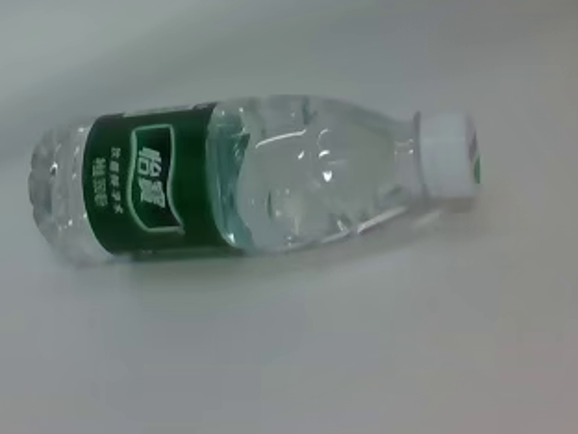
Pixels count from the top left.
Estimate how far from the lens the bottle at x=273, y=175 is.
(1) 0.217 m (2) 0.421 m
2
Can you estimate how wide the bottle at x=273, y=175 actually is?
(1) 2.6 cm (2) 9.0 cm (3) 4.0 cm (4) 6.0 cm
4
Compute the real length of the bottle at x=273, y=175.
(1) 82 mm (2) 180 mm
2
